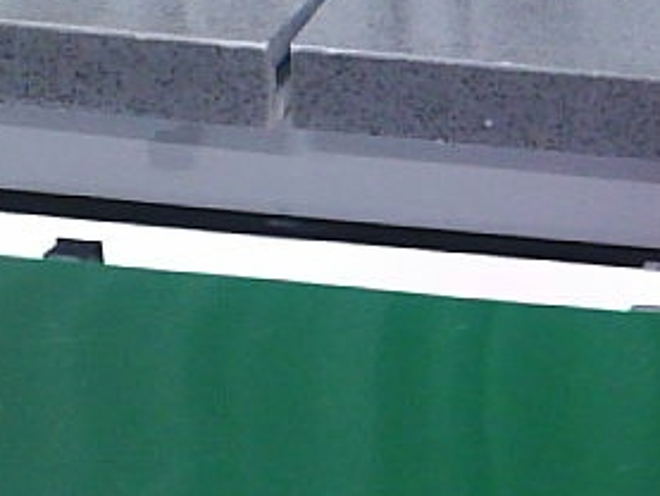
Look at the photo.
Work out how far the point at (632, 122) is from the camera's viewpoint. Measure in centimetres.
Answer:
It's about 51.2 cm away.
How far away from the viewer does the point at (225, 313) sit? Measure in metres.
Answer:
Its depth is about 0.368 m.
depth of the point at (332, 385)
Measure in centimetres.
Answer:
I'd say 33.3 cm.
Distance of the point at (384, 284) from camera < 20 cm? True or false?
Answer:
False
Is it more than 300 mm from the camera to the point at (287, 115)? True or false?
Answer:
True
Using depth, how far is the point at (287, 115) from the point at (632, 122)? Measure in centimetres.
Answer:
Somewhere around 15.6 cm.
